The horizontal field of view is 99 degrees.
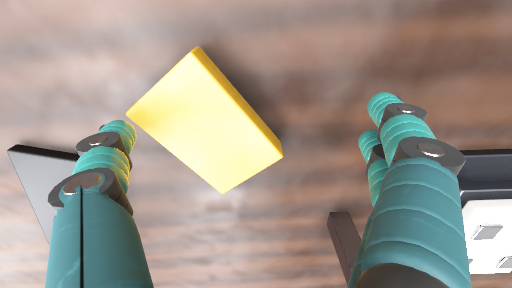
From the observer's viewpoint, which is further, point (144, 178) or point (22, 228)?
point (22, 228)

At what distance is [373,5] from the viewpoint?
12.6 centimetres

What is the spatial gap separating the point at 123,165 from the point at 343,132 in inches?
5.82

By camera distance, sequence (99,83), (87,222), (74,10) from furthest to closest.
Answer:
1. (99,83)
2. (74,10)
3. (87,222)

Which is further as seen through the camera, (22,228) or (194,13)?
(22,228)

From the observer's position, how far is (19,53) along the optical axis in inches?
5.35

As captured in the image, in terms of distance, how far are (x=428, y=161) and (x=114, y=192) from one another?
10.2cm

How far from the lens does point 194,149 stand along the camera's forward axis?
0.151m

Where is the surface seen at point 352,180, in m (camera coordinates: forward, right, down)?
(0.198, 0.087, 0.033)

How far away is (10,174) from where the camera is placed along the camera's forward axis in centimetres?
18.7

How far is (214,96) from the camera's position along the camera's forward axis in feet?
0.428

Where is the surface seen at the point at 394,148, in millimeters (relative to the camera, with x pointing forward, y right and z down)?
(80, 50, 2)

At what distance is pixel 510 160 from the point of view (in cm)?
17.9

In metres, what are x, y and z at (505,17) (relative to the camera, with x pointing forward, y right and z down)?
(0.130, 0.148, -0.075)

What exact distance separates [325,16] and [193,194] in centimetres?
17.4

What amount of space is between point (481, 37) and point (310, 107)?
110 mm

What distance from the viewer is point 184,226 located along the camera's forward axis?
229mm

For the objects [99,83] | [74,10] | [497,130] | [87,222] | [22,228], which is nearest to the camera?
[87,222]

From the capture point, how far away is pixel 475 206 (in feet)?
0.561

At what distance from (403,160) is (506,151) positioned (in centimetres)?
19.3

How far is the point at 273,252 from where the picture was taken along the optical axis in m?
0.258

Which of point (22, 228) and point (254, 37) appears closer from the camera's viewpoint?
point (254, 37)

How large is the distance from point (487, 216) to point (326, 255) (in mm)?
154
